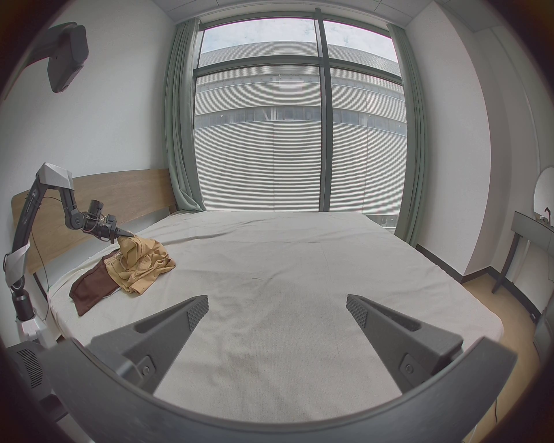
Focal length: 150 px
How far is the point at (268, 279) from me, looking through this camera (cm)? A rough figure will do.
approximately 51 cm
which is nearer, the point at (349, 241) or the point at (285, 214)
the point at (349, 241)
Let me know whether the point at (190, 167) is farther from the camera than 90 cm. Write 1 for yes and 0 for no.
1
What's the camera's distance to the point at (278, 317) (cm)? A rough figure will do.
approximately 36 cm
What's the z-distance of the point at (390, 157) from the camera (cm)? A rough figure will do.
approximately 128 cm
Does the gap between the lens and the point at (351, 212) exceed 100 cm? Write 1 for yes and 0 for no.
1
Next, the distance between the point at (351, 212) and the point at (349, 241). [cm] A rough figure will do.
approximately 72 cm
